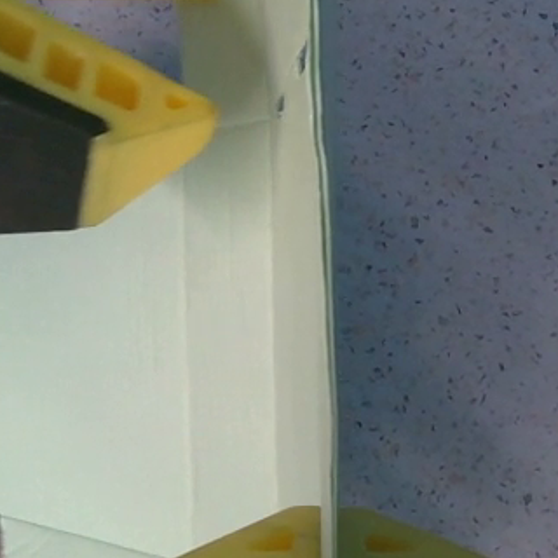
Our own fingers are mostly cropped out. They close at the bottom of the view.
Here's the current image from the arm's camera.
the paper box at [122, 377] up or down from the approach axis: down
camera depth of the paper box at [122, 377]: 27.2 cm
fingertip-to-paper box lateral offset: left 8.1 cm
